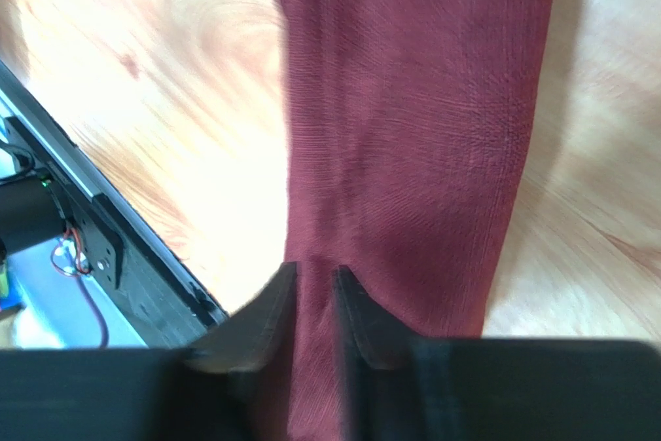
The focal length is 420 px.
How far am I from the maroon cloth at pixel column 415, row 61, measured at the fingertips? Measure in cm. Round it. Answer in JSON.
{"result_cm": 8}
